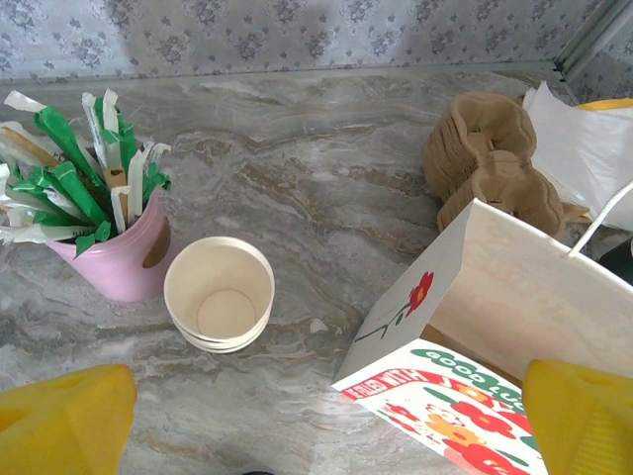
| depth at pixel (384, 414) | 41.9 cm |
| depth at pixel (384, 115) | 64.3 cm |
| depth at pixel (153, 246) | 38.2 cm |
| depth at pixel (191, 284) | 35.7 cm |
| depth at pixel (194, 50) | 59.7 cm |
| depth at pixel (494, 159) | 45.3 cm |
